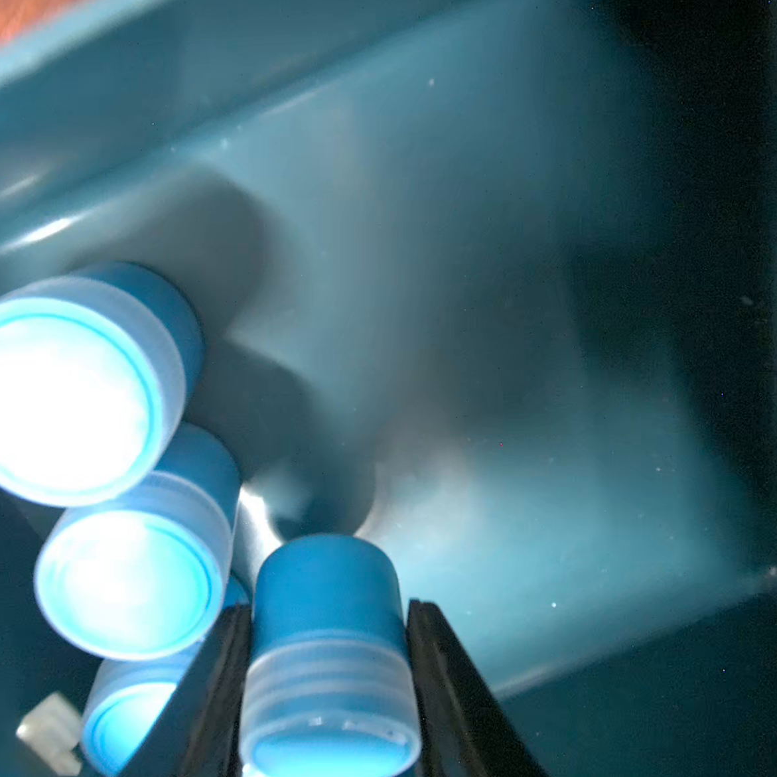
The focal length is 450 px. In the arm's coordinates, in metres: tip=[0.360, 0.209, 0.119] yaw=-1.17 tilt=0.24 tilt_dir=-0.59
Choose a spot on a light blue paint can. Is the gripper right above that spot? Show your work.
Light blue paint can: at (328, 649)
Where the gripper would land: (340, 636)
Offset right in the picture ≈ -0.005 m
Offset up in the picture ≈ 0.013 m (as if seen from straight overhead; perspective puts the point's pixel below the landing spot)
Picture right, in the arm's axes = (cos(yaw), sin(yaw)) = (cos(-1.17), sin(-1.17)) = (0.390, -0.921)
Picture up, in the arm's axes = (-sin(yaw), cos(yaw)) = (0.921, 0.390)
Move = offset right * picture right + offset up * picture up = -0.005 * (0.390, -0.921) + 0.013 * (0.921, 0.390) = (0.010, 0.010) m
Goal = tip + move = (0.360, 0.209) + (0.010, 0.010) = (0.370, 0.219) m
Length of the move = sqrt(0.010^2 + 0.010^2) = 0.014 m
Lined up (within 0.02 m)? 0.014 < 0.02, so yes
